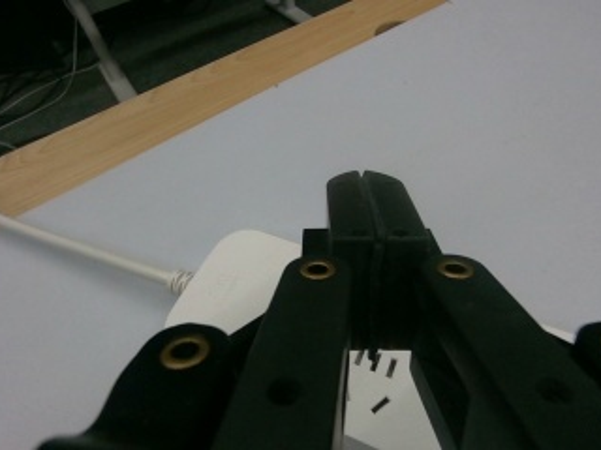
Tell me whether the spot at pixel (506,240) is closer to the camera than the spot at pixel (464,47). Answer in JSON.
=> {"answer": true}
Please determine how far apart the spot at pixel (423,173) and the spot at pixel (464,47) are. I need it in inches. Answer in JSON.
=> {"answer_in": 6.0}
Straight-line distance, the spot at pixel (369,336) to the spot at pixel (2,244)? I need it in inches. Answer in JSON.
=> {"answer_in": 10.0}
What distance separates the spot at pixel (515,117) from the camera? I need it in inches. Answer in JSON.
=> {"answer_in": 10.8}
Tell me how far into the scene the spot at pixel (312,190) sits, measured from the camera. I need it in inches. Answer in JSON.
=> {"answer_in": 10.0}
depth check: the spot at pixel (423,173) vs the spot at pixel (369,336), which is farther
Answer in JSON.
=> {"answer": "spot at pixel (423,173)"}
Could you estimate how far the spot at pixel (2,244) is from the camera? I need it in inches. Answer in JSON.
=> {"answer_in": 10.0}
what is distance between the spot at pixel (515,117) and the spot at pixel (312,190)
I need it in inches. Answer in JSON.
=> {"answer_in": 6.1}
